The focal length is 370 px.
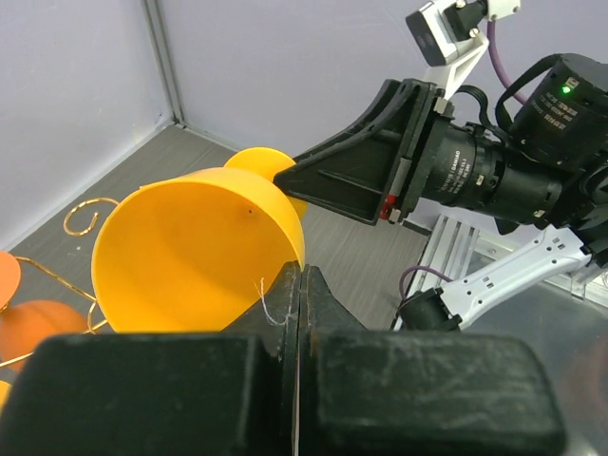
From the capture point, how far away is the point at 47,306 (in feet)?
1.248

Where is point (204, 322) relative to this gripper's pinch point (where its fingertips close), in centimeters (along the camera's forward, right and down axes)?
(2.9, -4.6, 2.8)

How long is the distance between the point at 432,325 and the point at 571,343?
1.123ft

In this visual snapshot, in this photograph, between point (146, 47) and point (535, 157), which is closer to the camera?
point (535, 157)

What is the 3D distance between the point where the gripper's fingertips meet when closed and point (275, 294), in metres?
0.042

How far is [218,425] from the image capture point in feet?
0.099

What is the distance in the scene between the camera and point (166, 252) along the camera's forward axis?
6.86 inches

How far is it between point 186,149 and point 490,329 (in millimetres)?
769

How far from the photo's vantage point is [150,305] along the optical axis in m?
0.169

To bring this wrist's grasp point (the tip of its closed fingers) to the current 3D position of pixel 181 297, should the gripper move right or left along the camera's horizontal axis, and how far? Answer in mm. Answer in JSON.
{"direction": "left", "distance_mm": 57}

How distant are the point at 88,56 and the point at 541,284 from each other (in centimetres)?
100.2

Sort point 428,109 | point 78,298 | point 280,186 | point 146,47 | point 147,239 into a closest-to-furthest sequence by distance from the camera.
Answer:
point 147,239
point 428,109
point 280,186
point 78,298
point 146,47

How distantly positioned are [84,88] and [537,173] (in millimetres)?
812

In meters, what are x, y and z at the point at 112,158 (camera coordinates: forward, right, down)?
(0.871, -0.452, -0.168)

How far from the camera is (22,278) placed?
678 millimetres

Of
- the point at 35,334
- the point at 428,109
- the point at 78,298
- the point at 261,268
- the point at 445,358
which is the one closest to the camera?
the point at 445,358

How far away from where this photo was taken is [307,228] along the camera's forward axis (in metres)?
0.785

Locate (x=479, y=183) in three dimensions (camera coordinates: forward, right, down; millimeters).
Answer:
(264, 125, -33)

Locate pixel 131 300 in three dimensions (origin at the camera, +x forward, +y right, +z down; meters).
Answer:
(0.162, -0.075, 0.031)

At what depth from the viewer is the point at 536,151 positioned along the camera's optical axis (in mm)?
249

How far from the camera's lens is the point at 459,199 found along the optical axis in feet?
0.899

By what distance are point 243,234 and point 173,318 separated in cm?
5.2

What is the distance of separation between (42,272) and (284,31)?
2.091 feet

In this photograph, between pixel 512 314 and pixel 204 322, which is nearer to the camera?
pixel 204 322

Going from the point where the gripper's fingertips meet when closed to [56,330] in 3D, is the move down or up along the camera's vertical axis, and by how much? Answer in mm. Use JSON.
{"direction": "down", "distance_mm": 84}

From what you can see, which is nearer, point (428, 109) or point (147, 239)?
point (147, 239)

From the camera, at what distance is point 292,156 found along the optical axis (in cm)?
91.0
